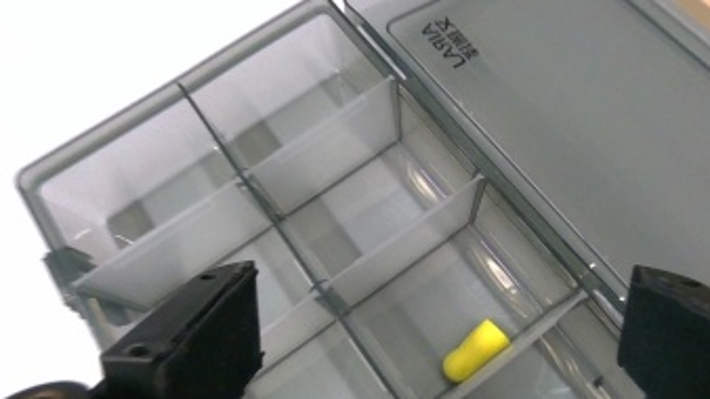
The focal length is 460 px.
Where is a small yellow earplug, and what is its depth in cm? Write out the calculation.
Pixel: (486, 341)
Opposite edges: (450, 378), (499, 329)
Apparent span = √((499 − 450)² + (378 − 329)²) = 69 px
Real span ≈ 2.4 cm
Distance from the camera = focal length × real span ÷ apparent span = 460 × 2.4 ÷ 69 = 16.0 cm
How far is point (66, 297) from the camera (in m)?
0.146
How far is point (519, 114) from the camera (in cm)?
18.6
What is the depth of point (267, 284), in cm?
18.2
